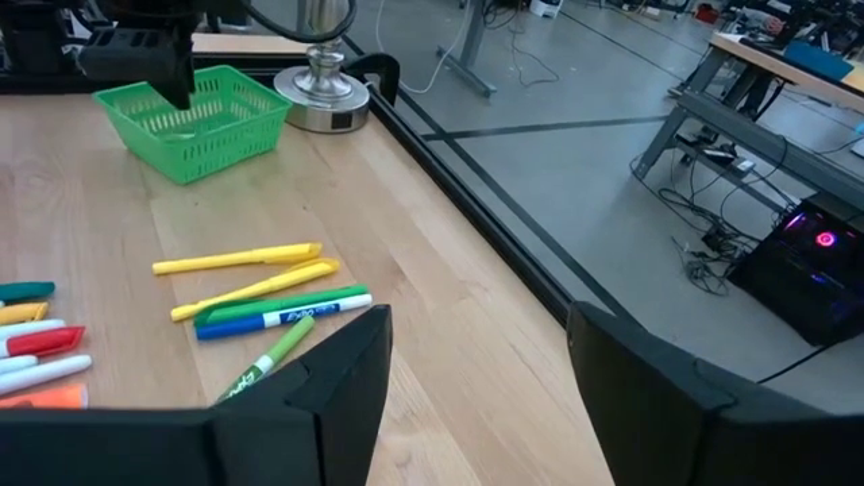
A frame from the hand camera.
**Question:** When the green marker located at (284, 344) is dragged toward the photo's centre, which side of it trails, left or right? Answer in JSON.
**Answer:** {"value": "left"}

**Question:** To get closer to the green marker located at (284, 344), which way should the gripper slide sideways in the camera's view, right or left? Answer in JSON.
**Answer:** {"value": "left"}

